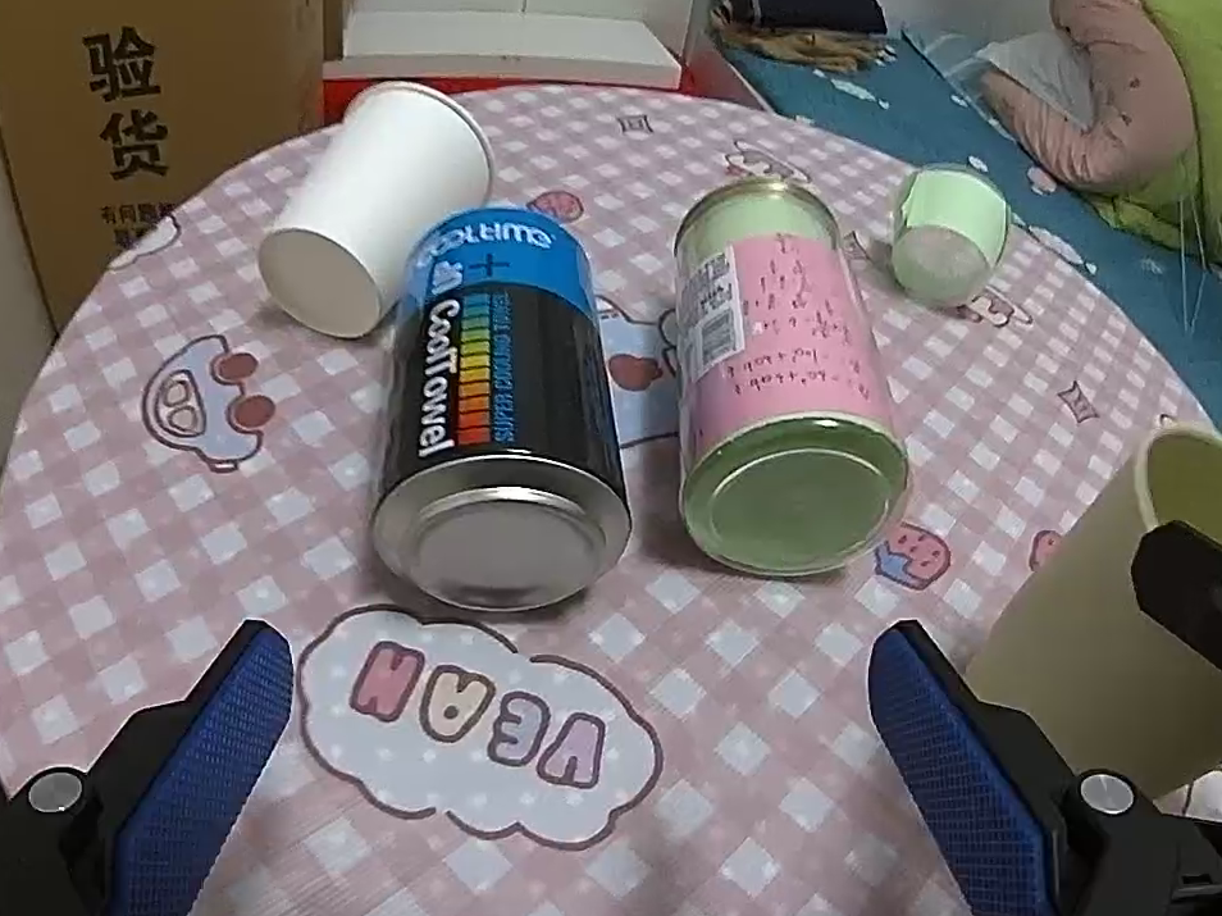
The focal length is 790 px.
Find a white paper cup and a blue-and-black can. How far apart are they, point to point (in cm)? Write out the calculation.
White paper cup: at (404, 163), depth ≈ 27.8 cm
Blue-and-black can: at (504, 504), depth ≈ 17.8 cm
Difference across the image ≈ 12.3 cm
Depth difference = 27.8 − 17.8 = 10.0 cm
Straight-line distance = √(difference across the image² + depth difference²) = √(12.3² + 10.0²) = 15.9 cm
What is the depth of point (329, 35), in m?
1.209
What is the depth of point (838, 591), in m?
0.238
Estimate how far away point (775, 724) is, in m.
0.203
